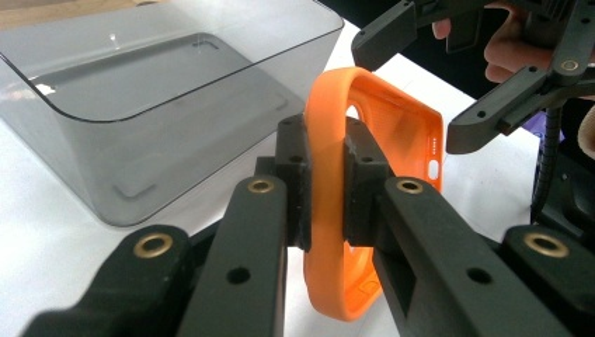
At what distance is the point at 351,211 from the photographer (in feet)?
0.294

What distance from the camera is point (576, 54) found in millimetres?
132

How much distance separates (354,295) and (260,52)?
28.6 cm

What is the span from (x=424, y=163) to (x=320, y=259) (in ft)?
0.543

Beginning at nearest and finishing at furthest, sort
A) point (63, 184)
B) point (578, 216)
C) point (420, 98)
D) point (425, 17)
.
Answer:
point (425, 17)
point (63, 184)
point (578, 216)
point (420, 98)

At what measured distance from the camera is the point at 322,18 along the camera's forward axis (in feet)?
0.890

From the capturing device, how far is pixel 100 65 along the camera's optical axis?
0.278 meters

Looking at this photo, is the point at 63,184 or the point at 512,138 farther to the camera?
the point at 512,138

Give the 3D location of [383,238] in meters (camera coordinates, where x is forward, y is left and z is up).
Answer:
(0.082, -0.024, -0.019)

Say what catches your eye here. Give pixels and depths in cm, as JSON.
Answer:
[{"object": "bin", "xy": [142, 91], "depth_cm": 27.4}]

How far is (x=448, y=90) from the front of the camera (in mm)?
460

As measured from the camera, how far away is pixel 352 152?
0.090m

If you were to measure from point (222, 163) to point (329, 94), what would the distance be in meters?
0.160

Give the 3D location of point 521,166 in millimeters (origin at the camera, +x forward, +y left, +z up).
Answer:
(385, -288, 2)

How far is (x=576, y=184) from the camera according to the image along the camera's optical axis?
1.161 feet

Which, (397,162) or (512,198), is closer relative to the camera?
(397,162)

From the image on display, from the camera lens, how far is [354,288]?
0.449 feet

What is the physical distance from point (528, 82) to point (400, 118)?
0.238 ft
